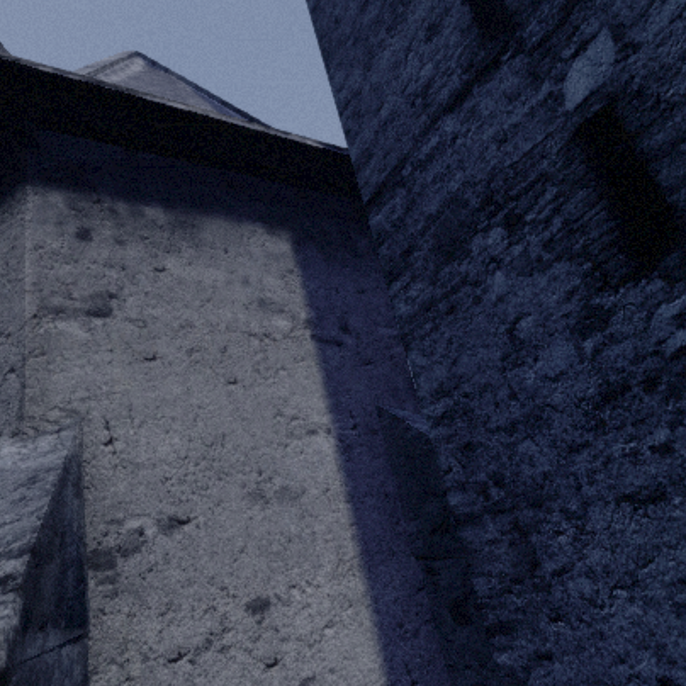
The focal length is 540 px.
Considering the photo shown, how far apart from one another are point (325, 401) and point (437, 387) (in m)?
1.04

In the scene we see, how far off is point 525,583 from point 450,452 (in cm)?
84

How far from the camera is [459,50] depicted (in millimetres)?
3473

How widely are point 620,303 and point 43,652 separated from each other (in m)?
2.88

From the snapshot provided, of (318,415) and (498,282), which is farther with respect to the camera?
(318,415)

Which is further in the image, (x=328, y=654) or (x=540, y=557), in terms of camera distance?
(x=328, y=654)

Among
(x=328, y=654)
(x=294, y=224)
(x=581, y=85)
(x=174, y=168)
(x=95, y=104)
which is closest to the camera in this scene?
(x=581, y=85)

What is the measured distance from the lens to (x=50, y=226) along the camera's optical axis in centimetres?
368

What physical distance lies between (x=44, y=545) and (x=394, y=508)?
2.47 m

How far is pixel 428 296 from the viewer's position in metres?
3.62

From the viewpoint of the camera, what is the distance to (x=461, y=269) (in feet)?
11.1

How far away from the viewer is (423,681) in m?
3.64

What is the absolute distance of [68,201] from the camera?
3.83 meters

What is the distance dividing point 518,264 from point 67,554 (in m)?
2.76

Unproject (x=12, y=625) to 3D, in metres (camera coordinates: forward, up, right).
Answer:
(1.93, -1.00, -1.17)

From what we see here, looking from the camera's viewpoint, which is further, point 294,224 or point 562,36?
point 294,224

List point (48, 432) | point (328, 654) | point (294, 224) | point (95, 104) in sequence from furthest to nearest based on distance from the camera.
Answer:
point (294, 224), point (95, 104), point (328, 654), point (48, 432)

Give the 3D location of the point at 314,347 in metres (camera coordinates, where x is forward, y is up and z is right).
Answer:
(4.40, -0.04, -0.23)

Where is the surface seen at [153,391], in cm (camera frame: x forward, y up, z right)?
(355, -32, -123)

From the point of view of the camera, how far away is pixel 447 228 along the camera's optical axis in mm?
3497

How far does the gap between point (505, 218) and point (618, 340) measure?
983 millimetres

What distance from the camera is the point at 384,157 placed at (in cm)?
408

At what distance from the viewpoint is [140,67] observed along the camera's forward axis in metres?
7.28
